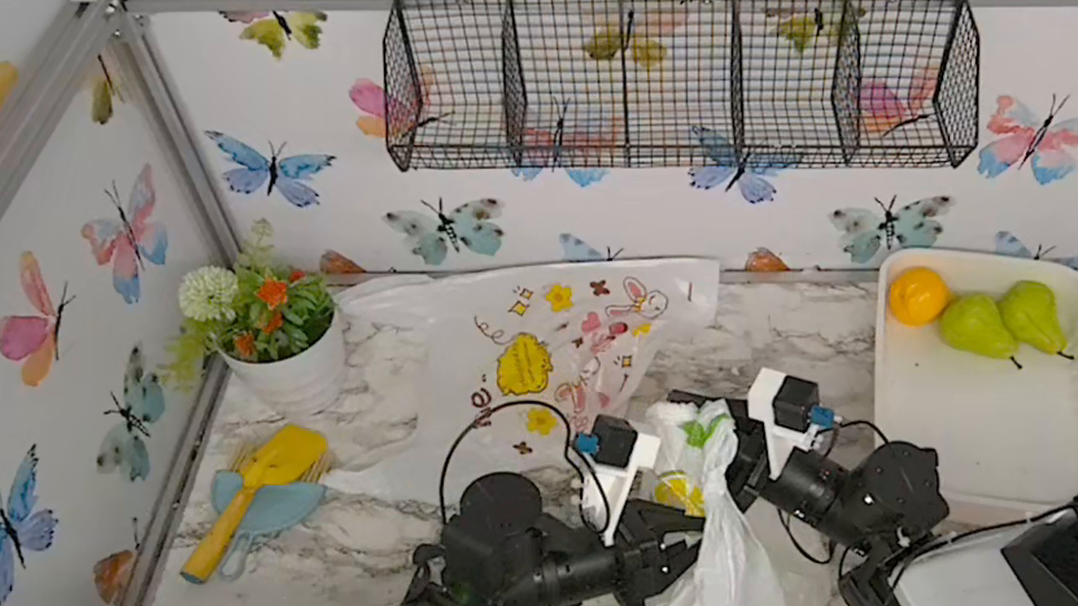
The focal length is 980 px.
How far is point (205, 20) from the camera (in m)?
0.995
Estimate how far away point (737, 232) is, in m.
1.225
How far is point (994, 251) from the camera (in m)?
1.240
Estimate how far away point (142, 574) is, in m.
1.031
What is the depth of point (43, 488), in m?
0.892
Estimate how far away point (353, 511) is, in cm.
102.4
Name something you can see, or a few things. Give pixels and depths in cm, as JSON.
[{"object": "black wire basket", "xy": [515, 61], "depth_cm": 99.3}, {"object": "potted flower plant", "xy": [276, 332], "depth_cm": 101.1}]
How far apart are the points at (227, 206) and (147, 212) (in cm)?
11.3
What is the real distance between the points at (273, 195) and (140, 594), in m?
0.475
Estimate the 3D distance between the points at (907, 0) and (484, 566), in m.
0.669
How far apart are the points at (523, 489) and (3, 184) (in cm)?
50.1
